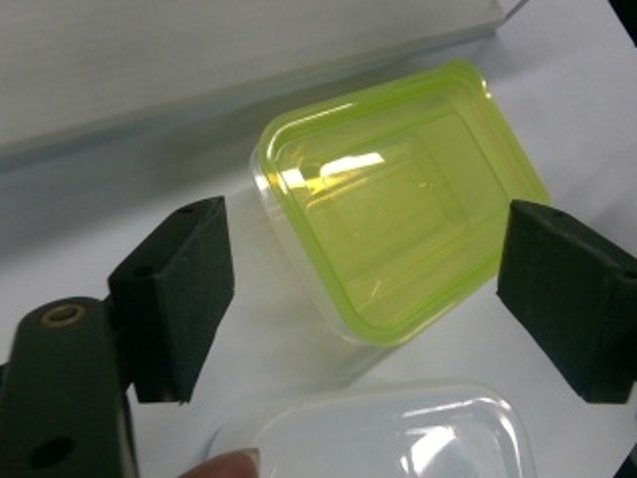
[request] Roughly how far is point (518, 445) from the container near (401, 198) in the actual scene? Report lengths in centimetres. A rough figure will do.
[reply] Approx. 15 cm
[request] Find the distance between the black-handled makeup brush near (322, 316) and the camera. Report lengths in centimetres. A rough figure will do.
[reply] No black-handled makeup brush in view, so I can't say.
